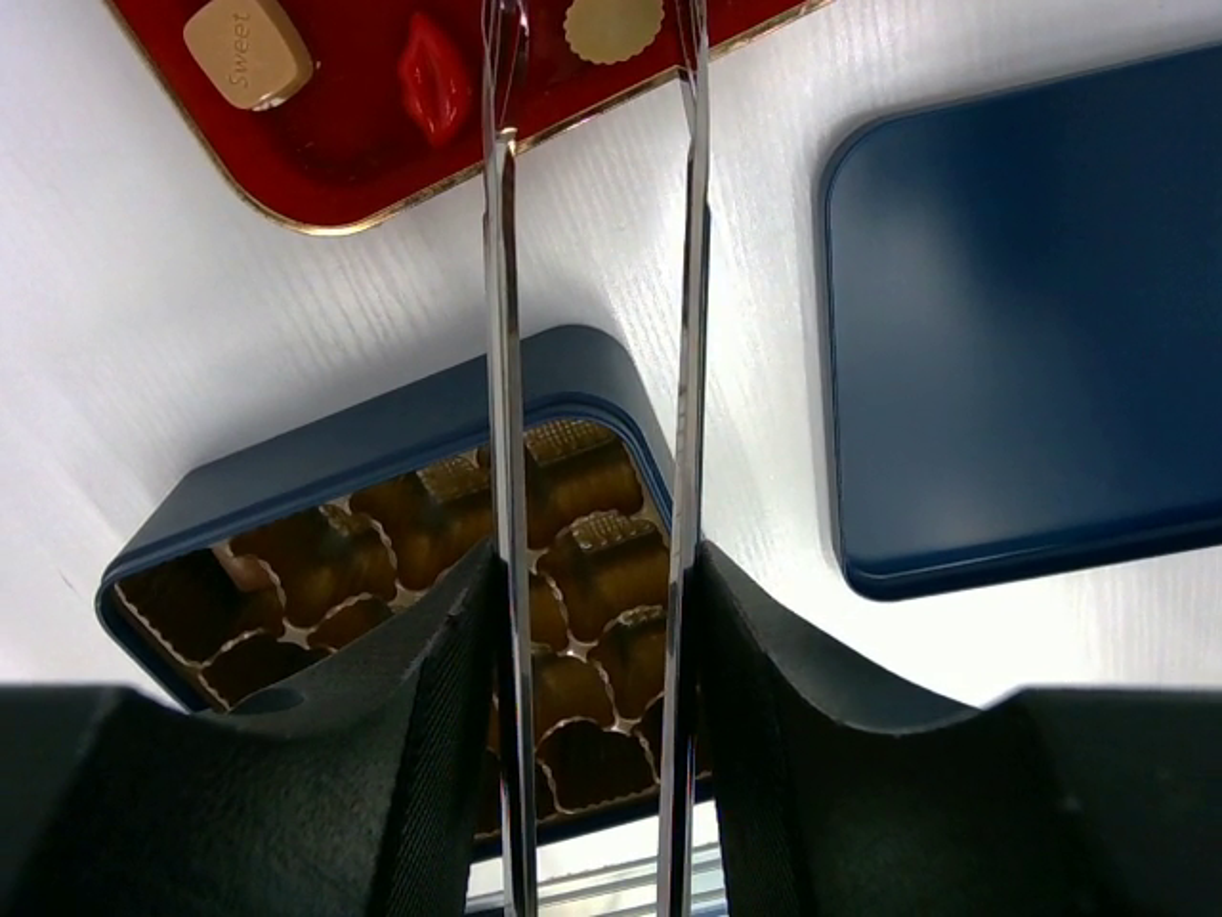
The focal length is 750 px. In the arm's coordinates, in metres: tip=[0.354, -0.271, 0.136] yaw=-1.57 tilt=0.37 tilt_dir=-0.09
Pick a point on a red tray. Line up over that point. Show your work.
Red tray: pixel (333, 161)
Going straight down, the gripper lands at: (589, 416)
Error right in the picture ≈ -0.074 m
Error up in the picture ≈ 0.059 m
Picture right, in the arm's axes = (cos(yaw), sin(yaw)) = (cos(-1.57), sin(-1.57)) = (0.001, -1.000)
Picture up, in the arm's axes = (-sin(yaw), cos(yaw)) = (1.000, 0.001)
Move = error right · picture right + error up · picture up = -0.074 · (0.001, -1.000) + 0.059 · (1.000, 0.001) = (0.059, 0.074) m
Target = tip + move = (0.354, -0.271) + (0.059, 0.074) = (0.413, -0.197) m
Distance to move = √(0.059² + 0.074²) = 0.095 m
Lined up before the move (within 0.02 m)? 0.095 ≥ 0.02, so no
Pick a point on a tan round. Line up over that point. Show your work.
Tan round: pixel (604, 29)
Going straight down, the gripper lands at: (589, 416)
Error right in the picture ≈ 0.006 m
Error up in the picture ≈ 0.093 m
Picture right, in the arm's axes = (cos(yaw), sin(yaw)) = (cos(-1.57), sin(-1.57)) = (0.001, -1.000)
Picture up, in the arm's axes = (-sin(yaw), cos(yaw)) = (1.000, 0.001)
Move = error right · picture right + error up · picture up = 0.006 · (0.001, -1.000) + 0.093 · (1.000, 0.001) = (0.093, -0.006) m
Target = tip + move = (0.354, -0.271) + (0.093, -0.006) = (0.447, -0.277) m
Distance to move = √(0.093² + (-0.006)²) = 0.093 m
Lined up before the move (within 0.02 m)? 0.093 ≥ 0.02, so no
